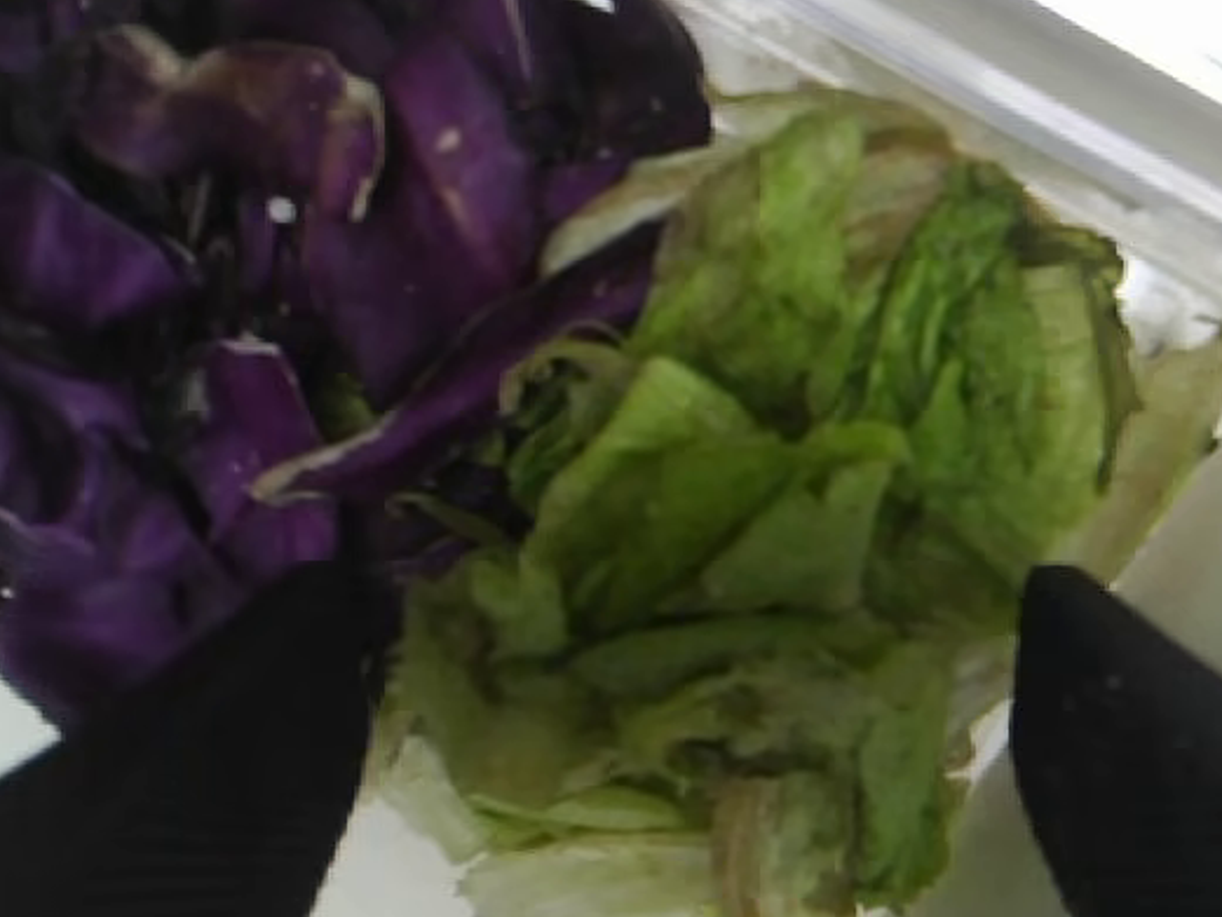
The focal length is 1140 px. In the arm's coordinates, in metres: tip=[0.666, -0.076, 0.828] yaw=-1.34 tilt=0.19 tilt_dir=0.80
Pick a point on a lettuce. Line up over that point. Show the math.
Lettuce: pixel (826, 514)
Where the gripper would land: (694, 628)
Gap right in the image ≈ 0.014 m
Gap up in the image ≈ 0.015 m
Image right, in the arm's axes = (cos(yaw), sin(yaw)) = (cos(-1.34), sin(-1.34)) = (0.229, -0.973)
Image up, in the arm's axes = (-sin(yaw), cos(yaw)) = (0.973, 0.229)
Move = gap right * image right + gap up * image up = 0.014 * (0.229, -0.973) + 0.015 * (0.973, 0.229) = (0.018, -0.010) m
Target = tip + move = (0.666, -0.076) + (0.018, -0.010) = (0.684, -0.086) m
Length of the move = sqrt(0.018^2 + (-0.010)^2) = 0.021 m
Already lined up (within 0.02 m)? 0.021 >= 0.02, so no
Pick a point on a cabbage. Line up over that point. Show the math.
Cabbage: pixel (219, 282)
Where the gripper would land: (694, 628)
Gap right in the image ≈ -0.062 m
Gap up in the image ≈ 0.033 m
Image right, in the arm's axes = (cos(yaw), sin(yaw)) = (cos(-1.34), sin(-1.34)) = (0.229, -0.973)
Image up, in the arm's axes = (-sin(yaw), cos(yaw)) = (0.973, 0.229)
Move = gap right * image right + gap up * image up = -0.062 * (0.229, -0.973) + 0.033 * (0.973, 0.229) = (0.018, 0.068) m
Target = tip + move = (0.666, -0.076) + (0.018, 0.068) = (0.684, -0.008) m
Length of the move = sqrt(0.018^2 + 0.068^2) = 0.070 m
Already lined up (within 0.02 m)? 0.070 >= 0.02, so no
